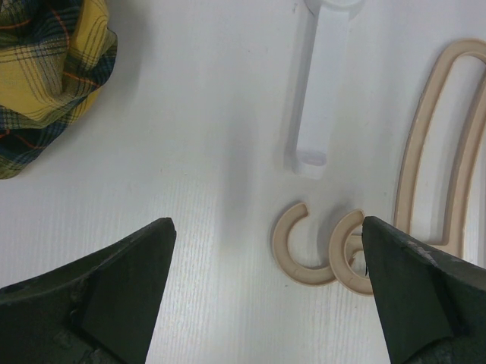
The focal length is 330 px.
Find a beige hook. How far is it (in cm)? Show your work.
Location: (345, 243)
Edges: (344, 217), (352, 291)
Span in the image = √((352 - 344)² + (291 - 217)²) = 74 px
Actual span ≈ 6.9 cm
Distance from the camera = focal length · actual span / span in the image = 330 · 6.9 / 74 = 30.8 cm
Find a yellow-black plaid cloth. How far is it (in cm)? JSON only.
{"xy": [30, 48], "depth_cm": 20.7}
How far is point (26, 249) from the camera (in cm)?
28.7
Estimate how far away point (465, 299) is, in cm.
7.2
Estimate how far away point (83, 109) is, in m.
0.28
